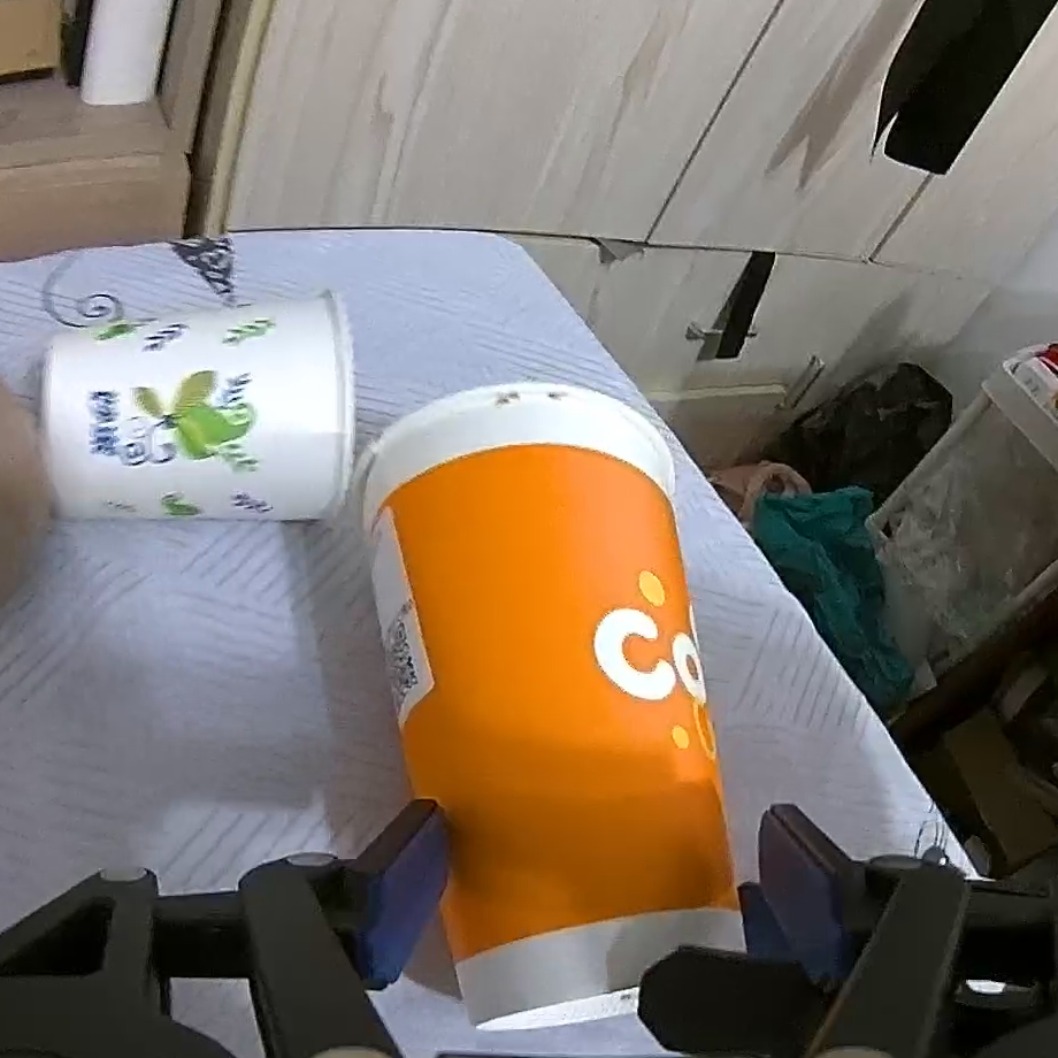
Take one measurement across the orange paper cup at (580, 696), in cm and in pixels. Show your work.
Real span ≈ 6.2 cm
Edge pixels: (400, 725), (703, 677)
Span in the image = √((703 − 400)² + (725 − 677)²) = 307 px
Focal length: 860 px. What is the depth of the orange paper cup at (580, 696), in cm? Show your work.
Distance from the camera = focal length × real span ÷ span in the image = 860 × 6.2 ÷ 307 = 17.4 cm
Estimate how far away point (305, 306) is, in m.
0.210
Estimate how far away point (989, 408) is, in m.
0.894
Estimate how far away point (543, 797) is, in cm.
15.1
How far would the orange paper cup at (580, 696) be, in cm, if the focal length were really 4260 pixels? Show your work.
Distance from the camera = focal length × real span ÷ span in the image = 4260 × 6.2 ÷ 307 = 86.0 cm
